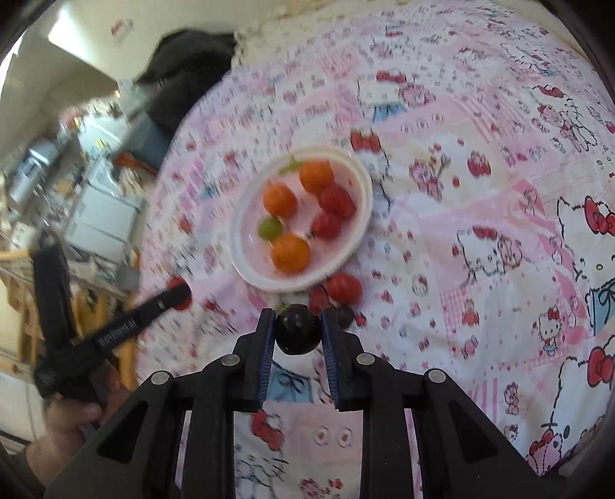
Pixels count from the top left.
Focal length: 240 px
Out of the red tomato at (344, 286) and the plate at (250, 265), the one further from the camera is the plate.
The depth of the dark grape at (299, 329) is 109 mm.
Given the point at (338, 154) and the point at (292, 133), the farther one from the lens is the point at (292, 133).
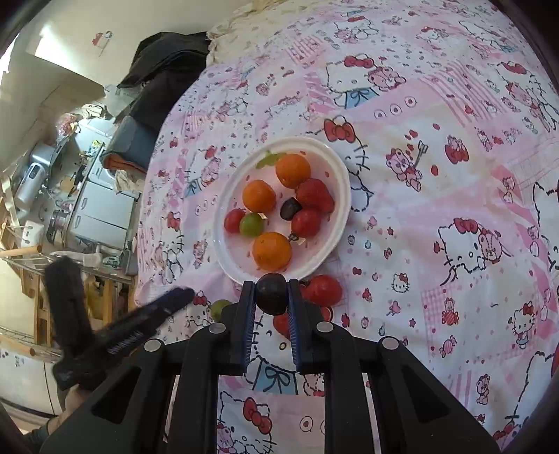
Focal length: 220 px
Out of the white plate at (344, 189) and the dark grape at (271, 293), the one further from the camera is the white plate.
The depth of the point at (263, 207) is 268 mm.
Given the point at (97, 162) and the red tomato at (323, 290), the farther one from the lens is the point at (97, 162).
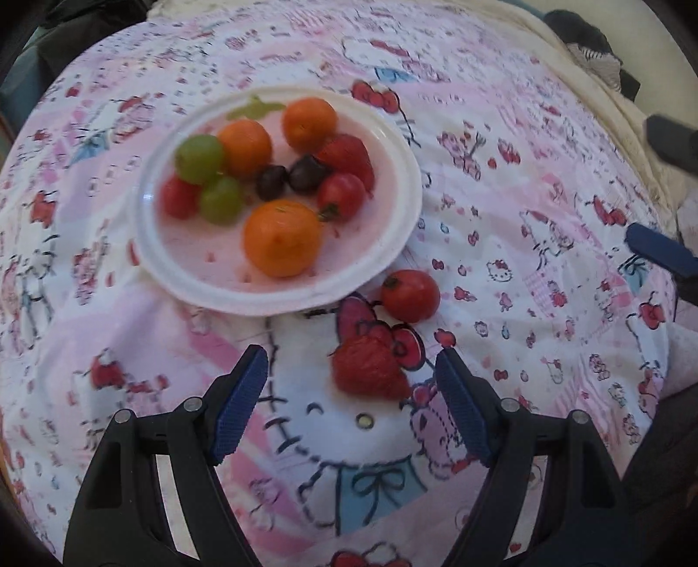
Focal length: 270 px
Out of the strawberry at (368, 369) and the white plate at (405, 204), the one further from the camera is the white plate.
The depth of the point at (346, 148) is 167 mm.
Given the bedspread at (502, 184) and the tomato at (411, 295), the farther one from the lens is the bedspread.
